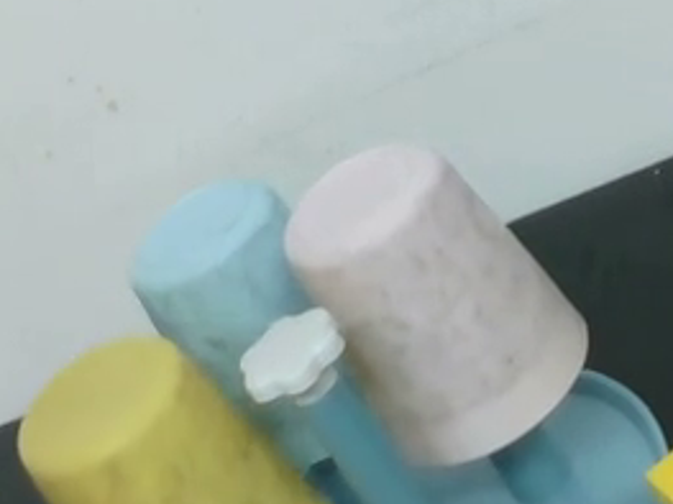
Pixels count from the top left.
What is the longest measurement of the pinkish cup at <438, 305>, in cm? 8.7 centimeters
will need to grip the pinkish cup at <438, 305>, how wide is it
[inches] 2.2 inches
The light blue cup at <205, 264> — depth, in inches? 16.7 inches
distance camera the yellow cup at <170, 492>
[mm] 363 millimeters
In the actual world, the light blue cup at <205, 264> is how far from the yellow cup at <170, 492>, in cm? 8.4 centimeters
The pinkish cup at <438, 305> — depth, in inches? 15.6 inches
